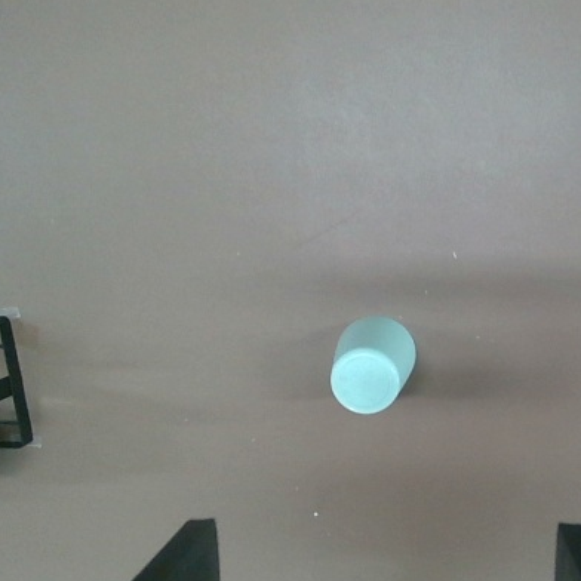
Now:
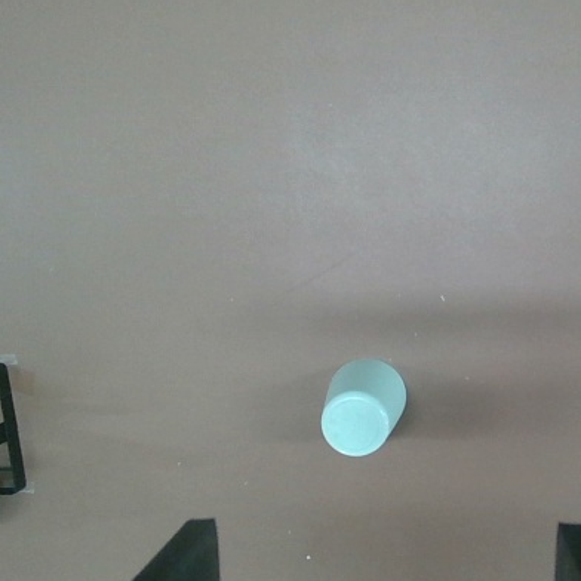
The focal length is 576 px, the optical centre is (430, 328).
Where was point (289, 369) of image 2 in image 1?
[297, 326]
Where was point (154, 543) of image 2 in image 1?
[162, 498]
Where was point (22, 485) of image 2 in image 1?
[29, 439]
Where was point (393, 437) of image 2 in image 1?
[403, 395]
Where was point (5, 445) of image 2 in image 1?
[10, 399]
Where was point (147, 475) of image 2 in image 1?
[154, 430]
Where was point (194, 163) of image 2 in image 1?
[199, 111]
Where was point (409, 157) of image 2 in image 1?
[423, 107]
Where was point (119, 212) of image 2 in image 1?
[121, 161]
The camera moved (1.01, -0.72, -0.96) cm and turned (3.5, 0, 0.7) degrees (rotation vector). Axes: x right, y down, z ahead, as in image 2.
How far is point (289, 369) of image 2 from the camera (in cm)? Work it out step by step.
Match in image 1: (297, 326)
Lens distortion: small
With the camera's turn undone = (297, 326) rotated by (-3.5, 0, -0.7) degrees = (297, 363)
Disparity in x = 297 - 289 = 8 px, too small to triangulate
Estimated depth ~ 55.3 cm
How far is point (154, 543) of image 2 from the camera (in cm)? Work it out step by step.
Match in image 1: (162, 498)
Lens distortion: small
With the camera's turn undone = (162, 498) rotated by (-3.5, 0, -0.7) degrees = (159, 540)
Disparity in x = 159 - 154 = 5 px, too small to triangulate
Estimated depth ~ 58.6 cm
